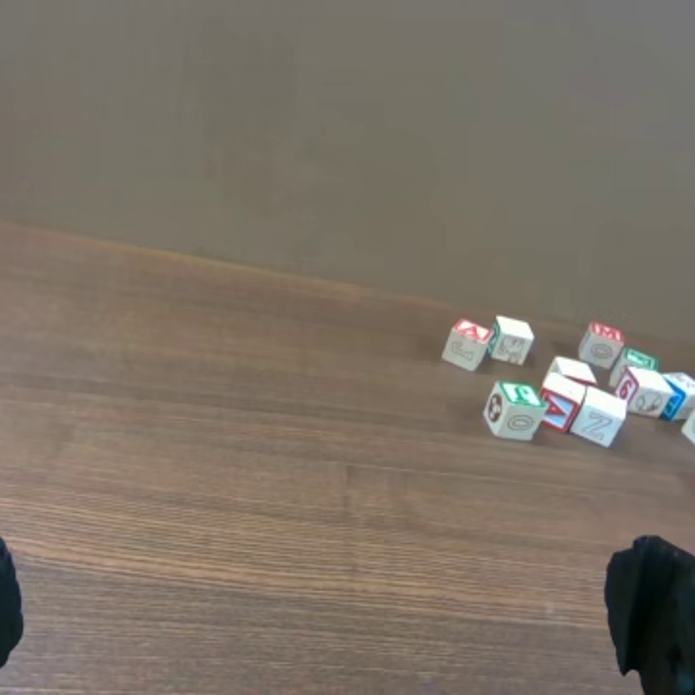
Where should a robot be, right or left of the green-faced cube @ <512, 404>, to pull it away from the side edge of the picture it's nearest? Answer in JSON.
=> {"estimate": "left"}
Sliding the camera sideways to centre the green-faced cube @ <512, 404>, which way should it move, right or left? Answer in JSON.
=> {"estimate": "right"}
